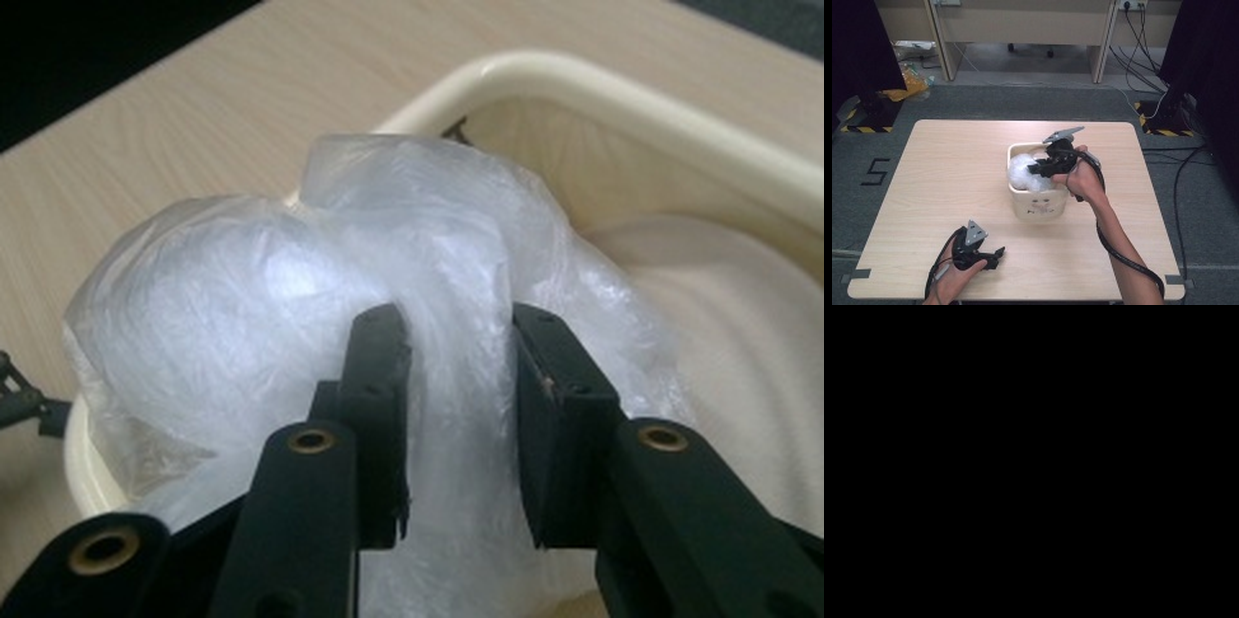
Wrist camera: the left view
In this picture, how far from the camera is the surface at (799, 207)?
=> 0.124 m
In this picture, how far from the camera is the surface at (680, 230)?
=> 0.155 m
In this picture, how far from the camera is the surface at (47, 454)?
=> 0.282 m
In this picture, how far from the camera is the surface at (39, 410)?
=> 0.250 m
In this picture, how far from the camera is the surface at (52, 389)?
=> 0.302 m
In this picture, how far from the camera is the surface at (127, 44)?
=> 0.520 m
